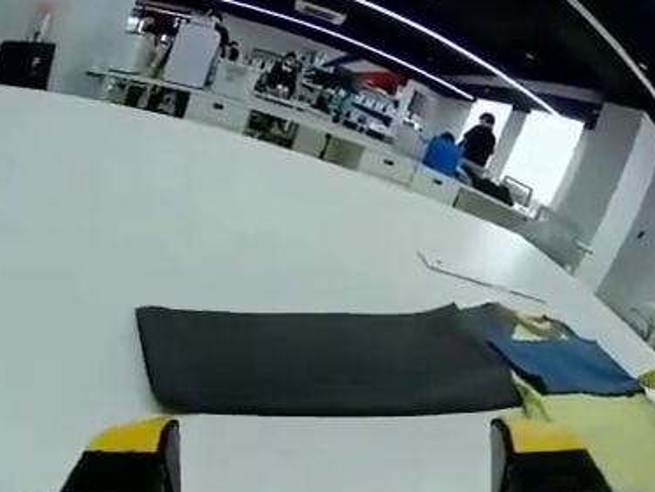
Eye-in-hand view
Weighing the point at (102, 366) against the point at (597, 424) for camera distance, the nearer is the point at (102, 366).
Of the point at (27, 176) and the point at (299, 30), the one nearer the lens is the point at (27, 176).
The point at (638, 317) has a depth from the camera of 2213 millimeters.
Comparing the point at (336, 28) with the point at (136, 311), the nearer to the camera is the point at (136, 311).
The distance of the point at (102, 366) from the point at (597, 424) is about 438 millimeters.
